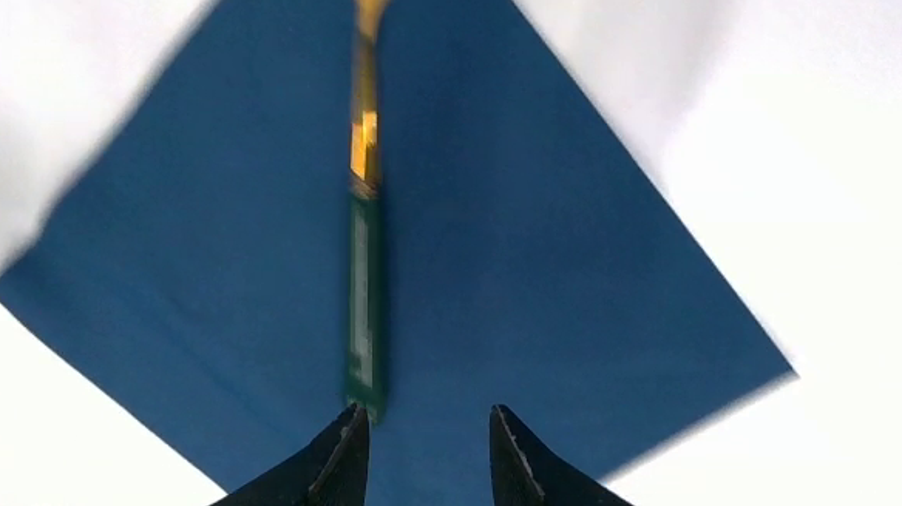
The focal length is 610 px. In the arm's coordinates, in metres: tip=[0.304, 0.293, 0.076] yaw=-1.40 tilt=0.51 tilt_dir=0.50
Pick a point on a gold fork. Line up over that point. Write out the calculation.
Gold fork: at (366, 372)
Spot straight below the gripper: (459, 330)
Error right in the picture: about -0.031 m
Error up in the picture: about -0.016 m
Picture right, in the arm's axes = (cos(yaw), sin(yaw)) = (cos(-1.40), sin(-1.40)) = (0.170, -0.985)
Picture up, in the arm's axes = (-sin(yaw), cos(yaw)) = (0.985, 0.170)
Move = error right * picture right + error up * picture up = -0.031 * (0.170, -0.985) + (-0.016) * (0.985, 0.170) = (-0.021, 0.028) m
Goal = tip + move = (0.304, 0.293) + (-0.021, 0.028) = (0.283, 0.321) m
Distance to move = sqrt((-0.021)^2 + 0.028^2) = 0.035 m
Lined up before moving (within 0.02 m)? 0.035 >= 0.02, so no
